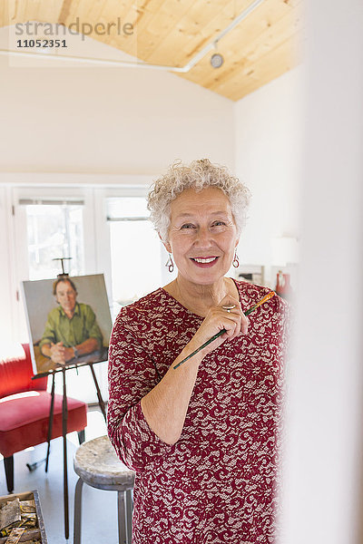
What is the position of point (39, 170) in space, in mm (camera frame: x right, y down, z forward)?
(-1299, -926, 4109)

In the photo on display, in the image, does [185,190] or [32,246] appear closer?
[185,190]

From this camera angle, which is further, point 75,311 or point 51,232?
point 51,232

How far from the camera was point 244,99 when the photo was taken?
4547mm

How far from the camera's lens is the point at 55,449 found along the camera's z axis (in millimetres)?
3639

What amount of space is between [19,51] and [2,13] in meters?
0.29

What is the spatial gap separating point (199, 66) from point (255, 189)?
4.15 feet

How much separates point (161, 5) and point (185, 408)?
3.22 m

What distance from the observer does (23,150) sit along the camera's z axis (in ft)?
13.3

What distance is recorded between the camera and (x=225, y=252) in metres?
1.21

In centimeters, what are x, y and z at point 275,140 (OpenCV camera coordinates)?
(83, -116, 397)

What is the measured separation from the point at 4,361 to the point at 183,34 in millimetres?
2950

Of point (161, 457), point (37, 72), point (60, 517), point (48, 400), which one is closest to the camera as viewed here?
point (161, 457)

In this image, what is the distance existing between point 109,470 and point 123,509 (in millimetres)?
172

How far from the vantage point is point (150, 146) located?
4477mm

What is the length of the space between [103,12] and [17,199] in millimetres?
1765

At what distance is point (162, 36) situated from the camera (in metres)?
3.70

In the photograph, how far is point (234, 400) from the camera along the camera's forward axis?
1.13 m

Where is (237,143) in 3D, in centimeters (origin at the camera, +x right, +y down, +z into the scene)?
(59, -135, 473)

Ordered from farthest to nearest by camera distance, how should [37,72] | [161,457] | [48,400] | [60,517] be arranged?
1. [37,72]
2. [48,400]
3. [60,517]
4. [161,457]

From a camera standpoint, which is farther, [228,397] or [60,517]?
[60,517]

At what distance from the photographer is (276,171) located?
3.99 m

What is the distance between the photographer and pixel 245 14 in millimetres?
2699
